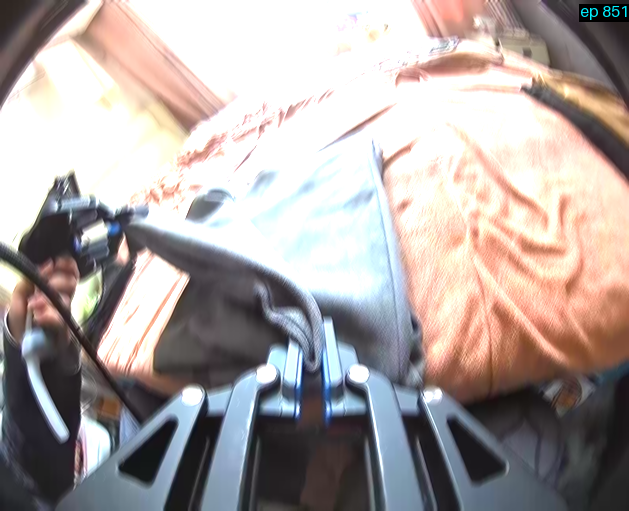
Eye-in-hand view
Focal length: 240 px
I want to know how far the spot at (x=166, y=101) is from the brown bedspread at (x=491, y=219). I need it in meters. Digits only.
2.120
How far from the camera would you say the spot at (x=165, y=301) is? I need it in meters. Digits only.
0.386
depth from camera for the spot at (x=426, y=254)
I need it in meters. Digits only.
0.183
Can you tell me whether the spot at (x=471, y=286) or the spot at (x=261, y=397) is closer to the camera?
spot at (x=261, y=397)
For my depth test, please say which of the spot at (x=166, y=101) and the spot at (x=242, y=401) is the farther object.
spot at (x=166, y=101)
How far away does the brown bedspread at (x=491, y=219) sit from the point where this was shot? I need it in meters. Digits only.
0.165
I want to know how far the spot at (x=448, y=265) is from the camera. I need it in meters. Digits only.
0.168
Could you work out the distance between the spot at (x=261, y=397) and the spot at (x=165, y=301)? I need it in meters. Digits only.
0.401
